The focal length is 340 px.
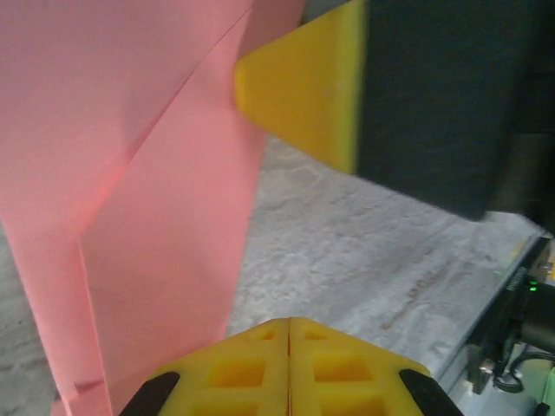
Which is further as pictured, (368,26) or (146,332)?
(146,332)

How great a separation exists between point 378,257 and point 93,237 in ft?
0.412

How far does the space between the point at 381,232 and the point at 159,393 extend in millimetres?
126

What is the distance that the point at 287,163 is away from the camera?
0.114m

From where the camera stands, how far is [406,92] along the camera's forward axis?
0.219ft

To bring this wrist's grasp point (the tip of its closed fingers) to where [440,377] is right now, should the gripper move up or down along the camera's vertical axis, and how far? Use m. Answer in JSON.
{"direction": "down", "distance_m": 0.093}

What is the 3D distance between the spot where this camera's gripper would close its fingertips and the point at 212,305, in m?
0.026

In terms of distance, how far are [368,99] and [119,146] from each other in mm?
57

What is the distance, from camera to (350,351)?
0.231 feet

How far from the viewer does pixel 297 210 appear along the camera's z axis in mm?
121

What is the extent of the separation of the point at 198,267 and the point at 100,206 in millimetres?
32

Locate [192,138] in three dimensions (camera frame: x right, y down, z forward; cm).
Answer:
(-2.4, -1.9, 9.1)

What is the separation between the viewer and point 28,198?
2.74 inches

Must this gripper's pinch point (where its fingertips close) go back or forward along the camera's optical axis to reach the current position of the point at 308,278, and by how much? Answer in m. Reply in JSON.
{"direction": "forward", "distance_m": 0.040}

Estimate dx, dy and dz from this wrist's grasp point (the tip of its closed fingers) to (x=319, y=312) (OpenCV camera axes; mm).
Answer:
(14, 8, 48)

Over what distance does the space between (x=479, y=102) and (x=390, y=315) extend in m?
0.143

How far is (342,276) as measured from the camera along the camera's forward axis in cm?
14.8

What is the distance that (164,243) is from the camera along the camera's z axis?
9.1 cm

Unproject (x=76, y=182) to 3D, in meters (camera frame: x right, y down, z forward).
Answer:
(-0.045, -0.006, 0.075)

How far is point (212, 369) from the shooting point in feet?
0.222

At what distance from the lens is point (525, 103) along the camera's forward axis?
2.72 inches

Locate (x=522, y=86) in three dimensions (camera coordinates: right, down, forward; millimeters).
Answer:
(47, -24, 65)

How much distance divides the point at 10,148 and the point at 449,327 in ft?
0.889

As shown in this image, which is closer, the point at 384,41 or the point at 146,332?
the point at 384,41
